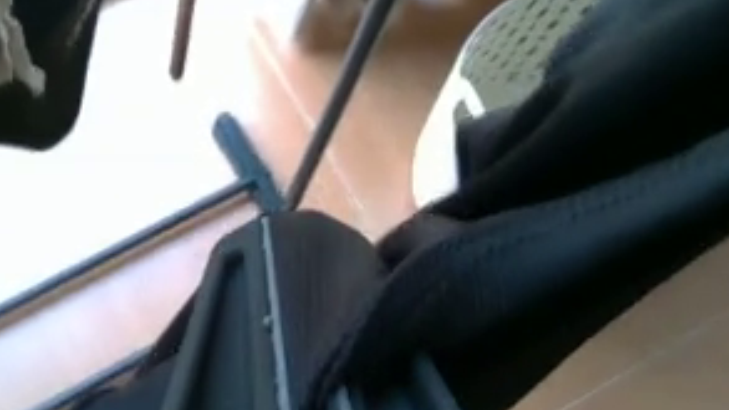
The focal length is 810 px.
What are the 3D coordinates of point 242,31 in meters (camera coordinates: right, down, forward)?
(-0.212, -0.294, 1.387)

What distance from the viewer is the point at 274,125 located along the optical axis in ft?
4.342

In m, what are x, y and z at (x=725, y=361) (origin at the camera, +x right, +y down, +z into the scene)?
(0.553, 0.249, 1.351)

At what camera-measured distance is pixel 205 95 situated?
1321mm

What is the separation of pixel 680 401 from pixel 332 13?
83.1 centimetres

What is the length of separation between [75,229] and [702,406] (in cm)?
99.7

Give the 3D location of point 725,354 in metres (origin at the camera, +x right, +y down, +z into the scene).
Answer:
(0.555, 0.238, 1.357)

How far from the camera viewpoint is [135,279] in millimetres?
1175

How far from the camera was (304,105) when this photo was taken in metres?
1.352

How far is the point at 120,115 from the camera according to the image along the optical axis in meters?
1.276

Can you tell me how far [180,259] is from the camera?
1202 millimetres

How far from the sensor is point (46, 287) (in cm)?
112.9

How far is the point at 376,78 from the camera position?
4.642 ft

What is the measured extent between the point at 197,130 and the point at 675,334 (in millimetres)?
821

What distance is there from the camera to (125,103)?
1.286 meters
